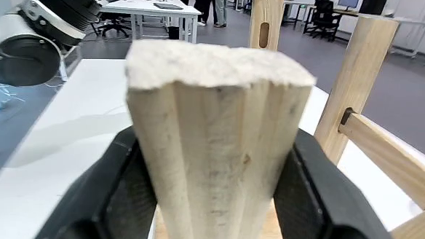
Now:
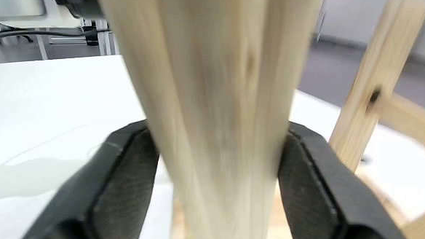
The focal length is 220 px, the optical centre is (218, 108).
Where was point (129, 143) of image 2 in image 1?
on the gripper
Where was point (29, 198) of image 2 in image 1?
hidden
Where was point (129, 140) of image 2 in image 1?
on the gripper
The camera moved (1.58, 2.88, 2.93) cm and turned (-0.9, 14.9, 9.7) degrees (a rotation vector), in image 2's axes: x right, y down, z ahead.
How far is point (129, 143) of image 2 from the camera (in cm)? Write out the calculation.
In image 1: it moves with the camera, so can't triangulate
Depth by eye: about 6.7 cm
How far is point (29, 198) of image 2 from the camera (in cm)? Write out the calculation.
In image 1: hidden, so can't triangulate
Depth by eye: about 22.6 cm
